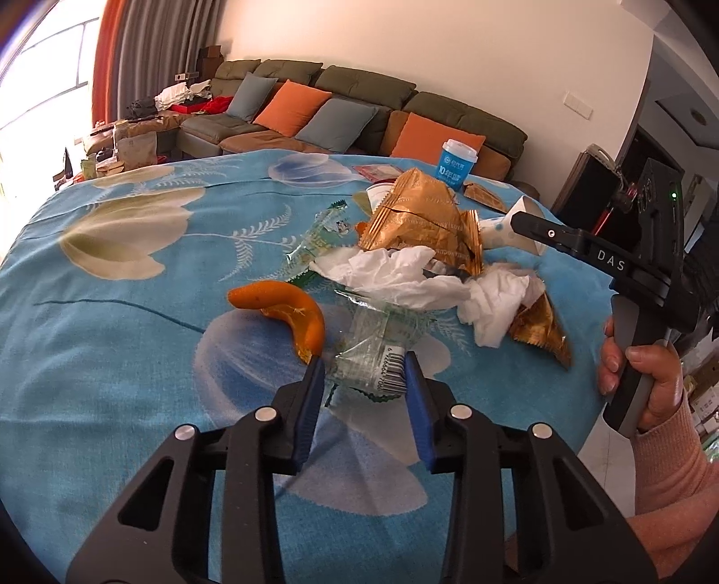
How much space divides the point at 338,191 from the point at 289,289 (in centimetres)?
18.6

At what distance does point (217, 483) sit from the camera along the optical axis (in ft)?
0.271

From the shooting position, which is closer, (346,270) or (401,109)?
(346,270)

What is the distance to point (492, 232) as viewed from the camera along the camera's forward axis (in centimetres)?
20.8

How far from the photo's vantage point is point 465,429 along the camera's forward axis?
6.8 centimetres

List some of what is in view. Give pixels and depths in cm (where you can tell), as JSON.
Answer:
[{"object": "orange peel", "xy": [287, 310], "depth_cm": 14.6}, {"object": "blue flowered tablecloth", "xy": [112, 359]}, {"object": "barcode", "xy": [393, 370], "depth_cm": 11.8}]

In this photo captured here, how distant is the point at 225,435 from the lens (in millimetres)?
69

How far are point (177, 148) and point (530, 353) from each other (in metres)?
2.403

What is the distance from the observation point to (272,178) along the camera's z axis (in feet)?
0.929

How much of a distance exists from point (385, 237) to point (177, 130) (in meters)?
2.265

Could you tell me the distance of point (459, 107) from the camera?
117.0 centimetres

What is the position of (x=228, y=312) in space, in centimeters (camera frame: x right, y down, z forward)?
(-7.9, 1.4, 14.9)

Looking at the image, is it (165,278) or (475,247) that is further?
(475,247)

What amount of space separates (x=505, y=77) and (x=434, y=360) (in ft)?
5.441

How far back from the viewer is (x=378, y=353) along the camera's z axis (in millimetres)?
123

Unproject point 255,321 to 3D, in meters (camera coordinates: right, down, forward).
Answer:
(-0.062, 0.019, 0.151)

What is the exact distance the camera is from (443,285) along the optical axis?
0.131 meters
